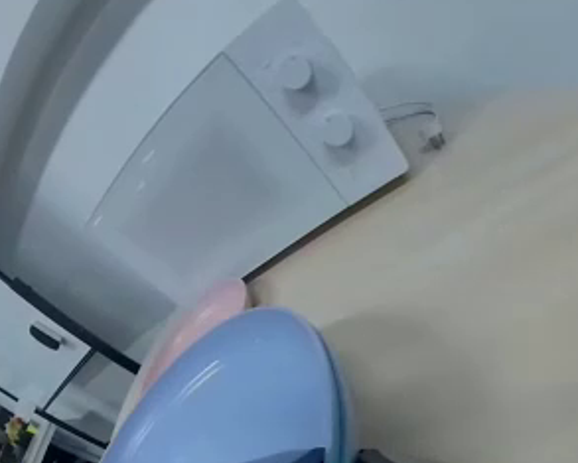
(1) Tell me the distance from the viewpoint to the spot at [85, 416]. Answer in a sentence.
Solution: Seen from the camera, the spot at [85, 416] lies at a depth of 1939 millimeters.
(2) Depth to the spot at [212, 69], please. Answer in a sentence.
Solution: From the lens, the spot at [212, 69] is about 337 millimeters away.
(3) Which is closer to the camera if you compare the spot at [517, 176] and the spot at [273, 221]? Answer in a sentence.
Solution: Between the spot at [517, 176] and the spot at [273, 221], the one more in the foreground is the spot at [517, 176].
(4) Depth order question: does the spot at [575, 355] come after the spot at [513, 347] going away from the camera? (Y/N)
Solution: N
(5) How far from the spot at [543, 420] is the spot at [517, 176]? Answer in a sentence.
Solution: As the crow flies, the spot at [517, 176] to the spot at [543, 420] is 230 millimeters.
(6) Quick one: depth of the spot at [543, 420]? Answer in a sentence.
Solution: The spot at [543, 420] appears at a camera distance of 89 millimeters.
